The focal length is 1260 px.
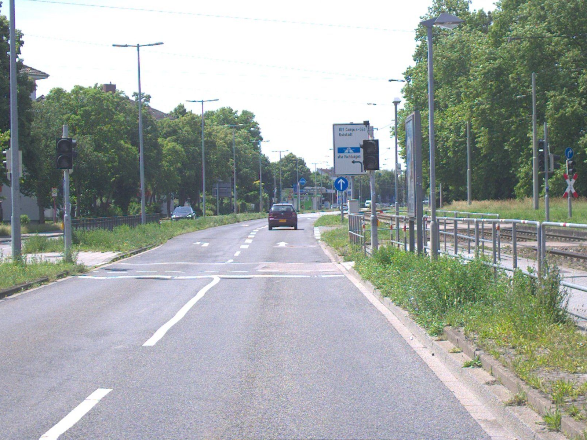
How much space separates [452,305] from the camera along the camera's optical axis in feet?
44.5

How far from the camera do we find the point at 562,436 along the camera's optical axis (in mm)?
7377

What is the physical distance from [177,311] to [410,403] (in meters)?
8.34

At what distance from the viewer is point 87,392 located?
977 centimetres

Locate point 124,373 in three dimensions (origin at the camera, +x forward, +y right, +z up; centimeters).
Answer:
(1092, -146, -132)

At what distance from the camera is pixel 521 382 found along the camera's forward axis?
8.87m

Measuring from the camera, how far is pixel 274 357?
39.5 ft

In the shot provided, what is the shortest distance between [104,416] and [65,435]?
2.27 feet

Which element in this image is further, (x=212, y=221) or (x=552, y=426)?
(x=212, y=221)

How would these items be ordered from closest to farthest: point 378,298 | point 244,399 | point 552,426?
point 552,426 → point 244,399 → point 378,298

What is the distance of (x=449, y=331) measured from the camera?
1278 centimetres

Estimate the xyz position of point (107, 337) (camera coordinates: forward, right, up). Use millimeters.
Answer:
(14092, -2084, -1305)

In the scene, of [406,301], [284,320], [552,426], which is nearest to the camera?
[552,426]

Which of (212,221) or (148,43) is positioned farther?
(212,221)

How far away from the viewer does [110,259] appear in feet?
106

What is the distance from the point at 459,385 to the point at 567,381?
2154 millimetres

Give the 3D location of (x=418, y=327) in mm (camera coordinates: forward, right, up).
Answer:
(14793, 1476, -1255)

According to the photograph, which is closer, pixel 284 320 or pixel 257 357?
pixel 257 357

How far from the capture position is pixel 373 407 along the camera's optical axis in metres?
9.20

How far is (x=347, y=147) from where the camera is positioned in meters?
50.8

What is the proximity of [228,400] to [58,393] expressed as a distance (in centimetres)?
138

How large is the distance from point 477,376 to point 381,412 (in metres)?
1.48

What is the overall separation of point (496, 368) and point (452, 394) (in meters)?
0.54
